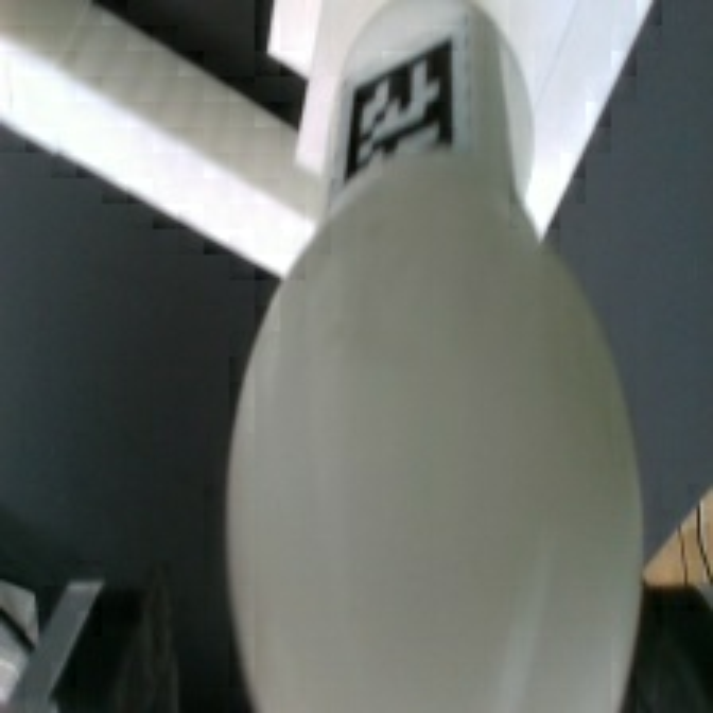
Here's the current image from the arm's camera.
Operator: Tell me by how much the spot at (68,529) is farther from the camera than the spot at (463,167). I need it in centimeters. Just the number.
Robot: 26.2
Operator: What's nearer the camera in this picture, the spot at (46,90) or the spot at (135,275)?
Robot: spot at (46,90)
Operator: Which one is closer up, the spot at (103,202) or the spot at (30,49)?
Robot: spot at (30,49)
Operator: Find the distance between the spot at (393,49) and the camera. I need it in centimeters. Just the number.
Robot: 10.2
